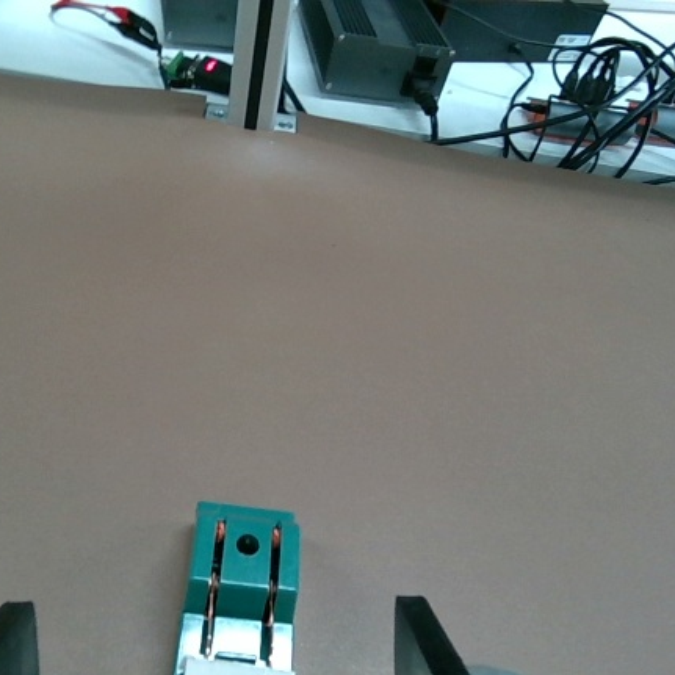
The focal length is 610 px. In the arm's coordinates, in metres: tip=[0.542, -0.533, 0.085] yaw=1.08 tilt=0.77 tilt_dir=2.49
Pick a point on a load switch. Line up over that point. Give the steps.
Load switch: pixel (235, 635)
Spot straight below the gripper: (206, 658)
Gap right in the image ≈ 0.011 m
Gap up in the image ≈ 0.011 m
Image right, in the arm's axes = (cos(yaw), sin(yaw)) = (cos(1.08), sin(1.08)) = (0.471, 0.882)
Image up, in the arm's axes = (-sin(yaw), cos(yaw)) = (-0.882, 0.471)
Move = gap right × image right + gap up × image up = 0.011 × (0.471, 0.882) + 0.011 × (-0.882, 0.471) = (-0.005, 0.015) m
New position = tip + move = (0.542, -0.533) + (-0.005, 0.015) = (0.537, -0.518) m
Distance to move = √((-0.005)² + 0.015²) = 0.016 m
Lined up before the move (within 0.02 m)? 0.016 < 0.02, so yes
